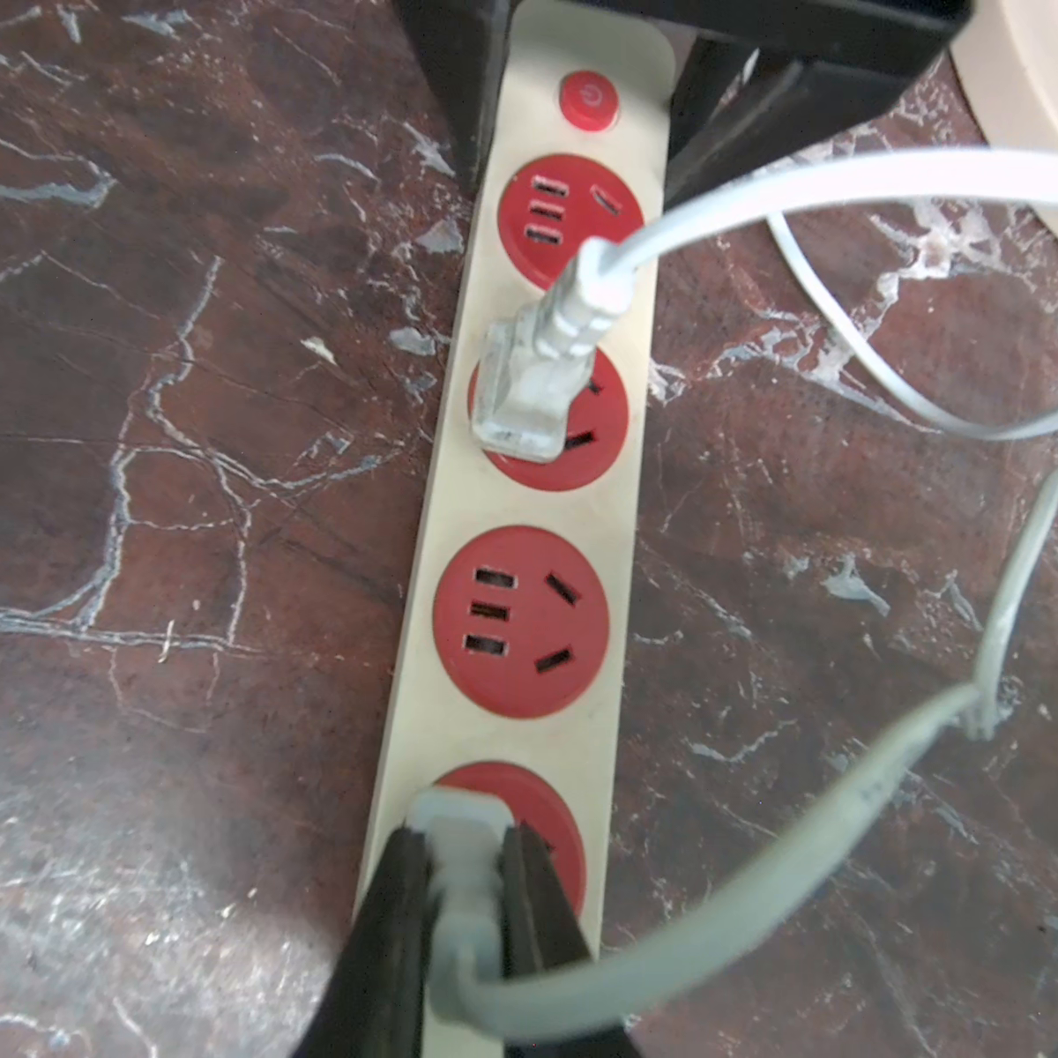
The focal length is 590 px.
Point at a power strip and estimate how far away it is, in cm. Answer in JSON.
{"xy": [555, 736], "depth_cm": 12.0}
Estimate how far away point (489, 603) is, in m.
0.12
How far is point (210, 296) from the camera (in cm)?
15.6
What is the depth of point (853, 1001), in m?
0.17
